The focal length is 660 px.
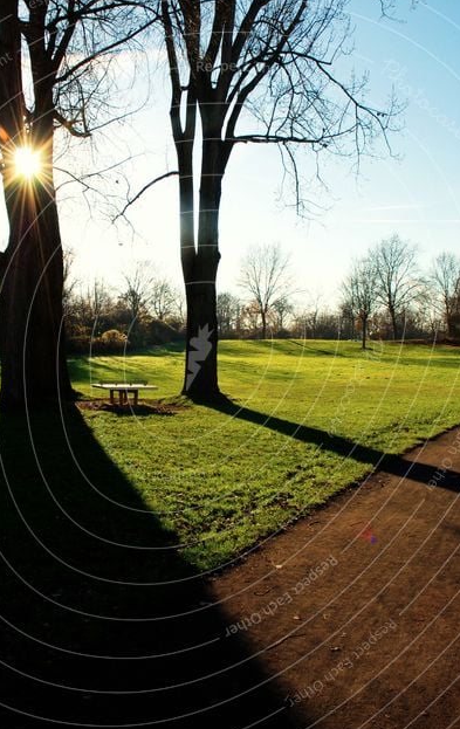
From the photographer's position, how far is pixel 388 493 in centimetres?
1052

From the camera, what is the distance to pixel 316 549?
25.6 feet

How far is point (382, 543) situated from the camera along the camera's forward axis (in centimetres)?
804

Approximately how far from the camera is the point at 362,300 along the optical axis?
38.7 metres

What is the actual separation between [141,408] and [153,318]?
92.1ft

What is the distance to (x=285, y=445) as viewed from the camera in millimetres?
14504

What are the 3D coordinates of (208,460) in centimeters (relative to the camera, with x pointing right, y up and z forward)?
(-41, -184, 1259)

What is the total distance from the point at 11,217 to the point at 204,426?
292 inches

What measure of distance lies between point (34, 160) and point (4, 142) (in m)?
0.95

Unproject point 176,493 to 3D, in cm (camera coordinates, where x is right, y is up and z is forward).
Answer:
(-84, -200, 1019)

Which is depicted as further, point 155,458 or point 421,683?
point 155,458

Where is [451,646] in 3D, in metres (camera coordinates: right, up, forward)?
(1.79, -2.29, 5.38)

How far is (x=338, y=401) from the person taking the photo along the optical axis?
23.2m

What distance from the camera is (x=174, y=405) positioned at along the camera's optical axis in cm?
2011

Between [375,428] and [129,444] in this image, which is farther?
[375,428]

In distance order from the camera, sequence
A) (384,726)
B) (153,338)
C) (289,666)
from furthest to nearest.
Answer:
(153,338) > (289,666) > (384,726)

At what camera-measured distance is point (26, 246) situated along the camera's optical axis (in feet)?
55.9

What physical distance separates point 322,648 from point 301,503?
439cm

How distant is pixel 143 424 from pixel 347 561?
9.90m

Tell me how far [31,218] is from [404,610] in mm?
14308

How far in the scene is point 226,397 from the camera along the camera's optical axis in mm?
22385

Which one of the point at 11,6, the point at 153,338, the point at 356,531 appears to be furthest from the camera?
the point at 153,338

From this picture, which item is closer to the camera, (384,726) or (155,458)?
(384,726)
